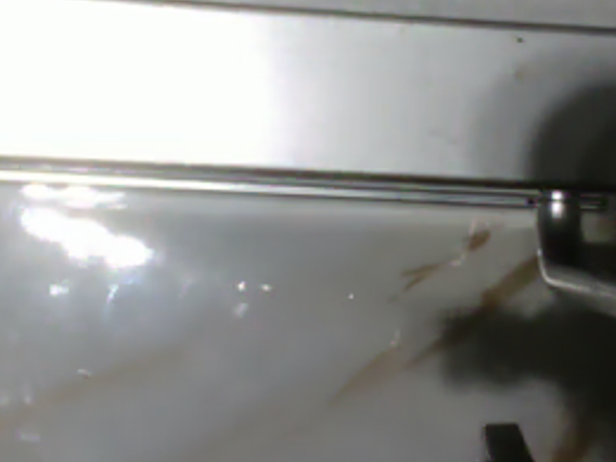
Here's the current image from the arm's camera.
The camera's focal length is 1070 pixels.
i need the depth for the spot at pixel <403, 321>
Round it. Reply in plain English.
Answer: The camera is 17 in from the spot at pixel <403, 321>.
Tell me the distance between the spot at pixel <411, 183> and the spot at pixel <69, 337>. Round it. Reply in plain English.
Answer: That's roughly 11 in.
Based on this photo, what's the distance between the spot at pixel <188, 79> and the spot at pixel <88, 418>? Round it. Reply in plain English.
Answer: They're about 12 in apart.
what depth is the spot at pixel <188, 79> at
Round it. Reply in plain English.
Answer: Looks like 6 in.
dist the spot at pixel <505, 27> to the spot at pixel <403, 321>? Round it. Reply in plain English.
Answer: Somewhere around 11 in.
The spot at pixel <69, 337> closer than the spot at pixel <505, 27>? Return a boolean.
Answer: False
